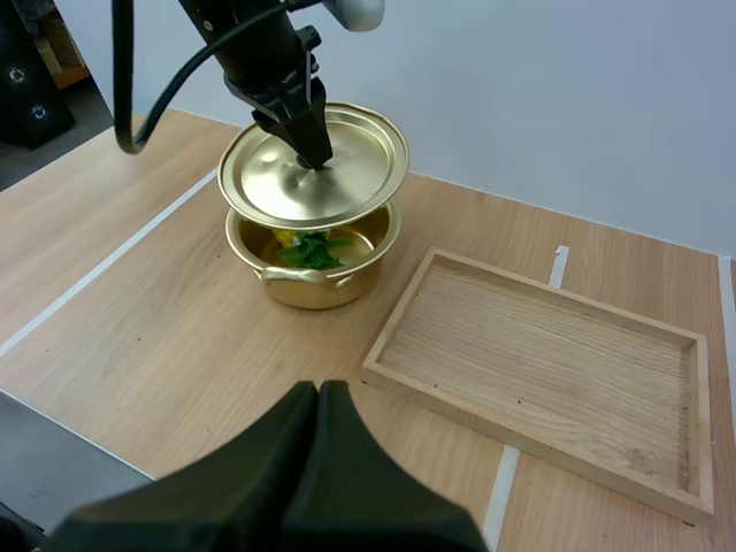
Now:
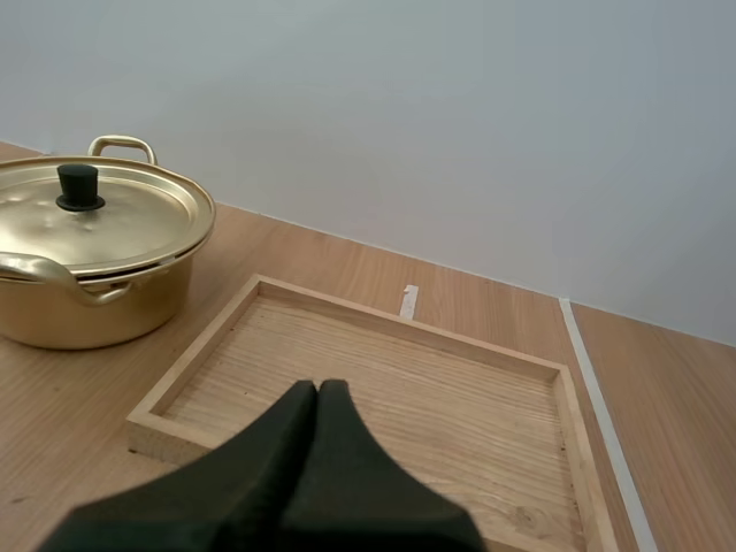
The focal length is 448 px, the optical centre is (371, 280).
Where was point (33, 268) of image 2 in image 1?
[304, 276]
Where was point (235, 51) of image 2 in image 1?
[407, 42]
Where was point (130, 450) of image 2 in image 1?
[362, 381]
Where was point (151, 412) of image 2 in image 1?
[375, 361]
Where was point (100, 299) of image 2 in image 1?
[337, 285]
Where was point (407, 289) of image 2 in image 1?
[559, 250]
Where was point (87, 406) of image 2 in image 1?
[332, 350]
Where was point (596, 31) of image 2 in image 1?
out of view
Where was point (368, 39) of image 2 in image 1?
[532, 23]
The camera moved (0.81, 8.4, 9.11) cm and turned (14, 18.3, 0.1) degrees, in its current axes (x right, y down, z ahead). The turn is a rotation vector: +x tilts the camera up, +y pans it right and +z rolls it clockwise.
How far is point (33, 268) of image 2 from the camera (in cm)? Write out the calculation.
Match in image 1: (304, 276)
Lens distortion: small
Without the rotation = (304, 276) rotated by (-14, -18.3, -0.1) degrees = (139, 395)
Shift in y = 395 − 268 = 127 px
Pixels from centre = 395 − 280 = 115 px
Depth = (focal length × move down − pixels from centre × move ahead) ÷ shift = (448 × 8.4 − 115 × 9.11) ÷ 127 = (3763.2 − 1047.65) ÷ 127 = 2715.55 ÷ 127 = 21.4 cm
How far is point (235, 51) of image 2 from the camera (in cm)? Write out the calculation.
Match in image 1: (407, 42)
Lens distortion: small
Without the rotation = (407, 42) rotated by (-14, -18.3, -0.1) degrees = (264, 165)
Shift in y = 165 − 51 = 114 px
Pixels from centre = 165 − 280 = -115 px
Depth = (focal length × move down − pixels from centre × move ahead) ÷ shift = (448 × 8.4 − (-115) × 9.11) ÷ 114 = (3763.2 − (-1047.65)) ÷ 114 = 4810.85 ÷ 114 = 42.2 cm
